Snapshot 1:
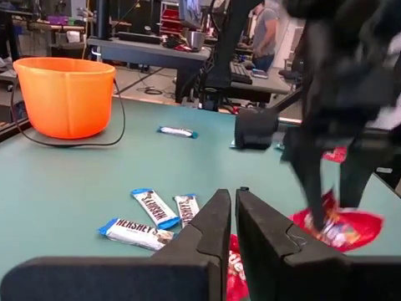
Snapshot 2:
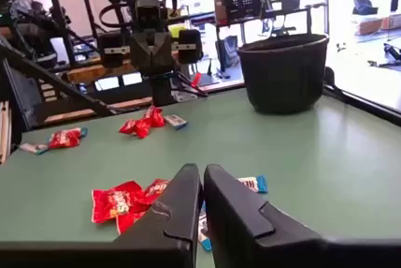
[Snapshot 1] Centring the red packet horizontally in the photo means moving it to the left.
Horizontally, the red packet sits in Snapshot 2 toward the left.
